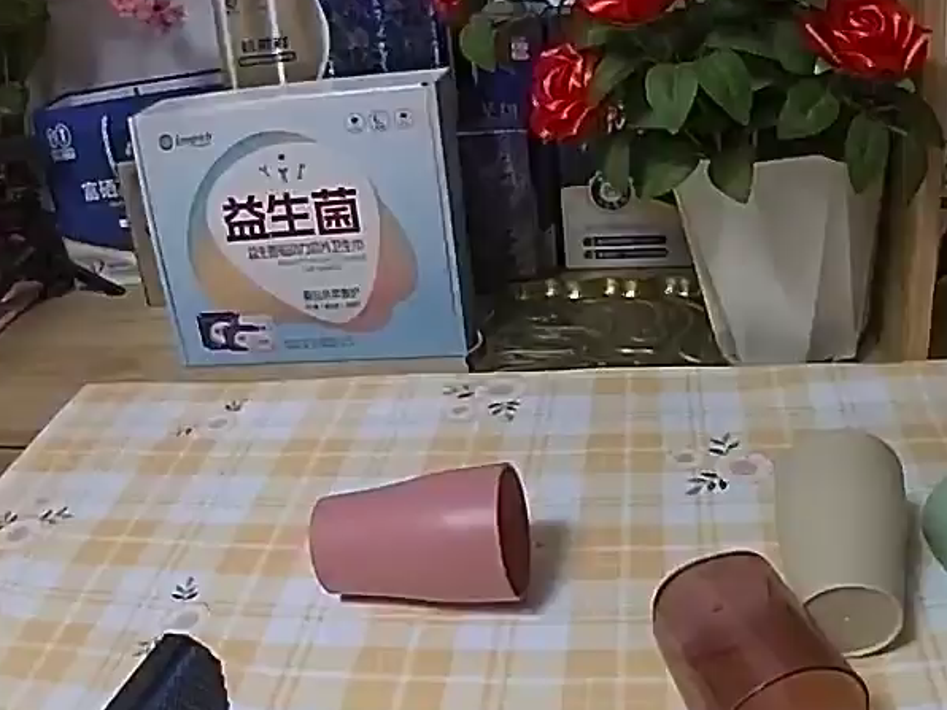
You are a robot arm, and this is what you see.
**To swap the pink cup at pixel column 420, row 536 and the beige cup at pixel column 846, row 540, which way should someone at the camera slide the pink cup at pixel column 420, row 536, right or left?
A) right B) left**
A) right

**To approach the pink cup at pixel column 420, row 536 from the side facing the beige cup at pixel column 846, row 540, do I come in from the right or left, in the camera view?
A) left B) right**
B) right

